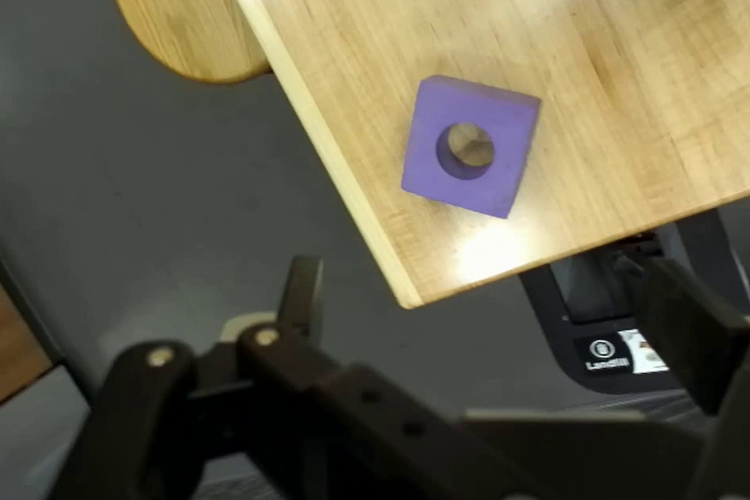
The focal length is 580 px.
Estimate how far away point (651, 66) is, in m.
0.360
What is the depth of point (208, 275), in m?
1.909
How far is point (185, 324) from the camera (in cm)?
202.5
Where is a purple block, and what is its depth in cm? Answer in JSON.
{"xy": [513, 154], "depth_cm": 37.2}
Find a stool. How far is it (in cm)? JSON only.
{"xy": [185, 0], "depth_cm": 84.0}
